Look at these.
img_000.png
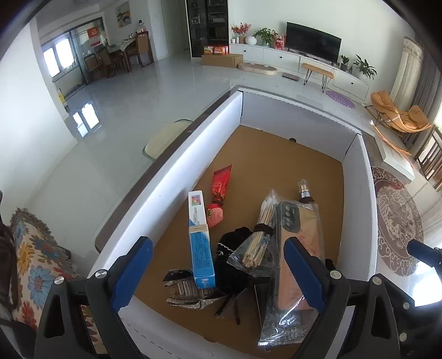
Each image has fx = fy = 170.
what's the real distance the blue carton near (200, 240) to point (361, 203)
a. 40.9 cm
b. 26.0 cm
b
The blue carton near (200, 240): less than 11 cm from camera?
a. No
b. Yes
a
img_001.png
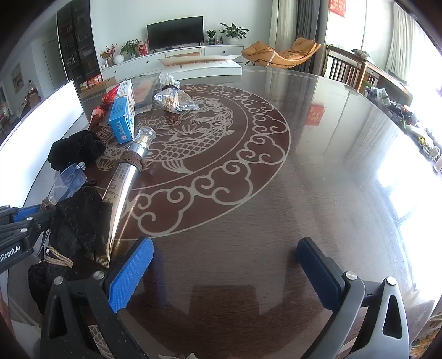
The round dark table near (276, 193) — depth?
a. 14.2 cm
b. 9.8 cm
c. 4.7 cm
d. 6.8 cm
a
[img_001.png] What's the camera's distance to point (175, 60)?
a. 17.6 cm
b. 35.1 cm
b
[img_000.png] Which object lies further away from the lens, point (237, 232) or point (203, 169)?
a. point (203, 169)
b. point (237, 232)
a
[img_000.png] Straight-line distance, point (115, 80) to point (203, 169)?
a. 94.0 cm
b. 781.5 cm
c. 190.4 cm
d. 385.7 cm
d
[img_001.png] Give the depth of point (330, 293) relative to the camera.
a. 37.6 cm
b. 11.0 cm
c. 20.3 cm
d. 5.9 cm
d
